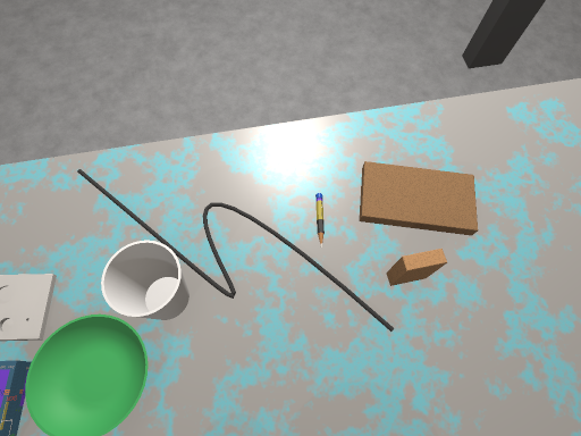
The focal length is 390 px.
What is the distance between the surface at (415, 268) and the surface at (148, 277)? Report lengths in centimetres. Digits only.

35

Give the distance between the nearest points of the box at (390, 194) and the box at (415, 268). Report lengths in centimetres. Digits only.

6

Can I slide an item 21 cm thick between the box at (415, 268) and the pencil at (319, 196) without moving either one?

nope

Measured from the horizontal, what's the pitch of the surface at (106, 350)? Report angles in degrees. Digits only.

1

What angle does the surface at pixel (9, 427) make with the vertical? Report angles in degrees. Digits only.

0

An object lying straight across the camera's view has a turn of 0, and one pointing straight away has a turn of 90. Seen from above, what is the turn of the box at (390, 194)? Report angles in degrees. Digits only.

7

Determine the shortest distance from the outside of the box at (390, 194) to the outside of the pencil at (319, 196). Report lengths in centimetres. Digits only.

5

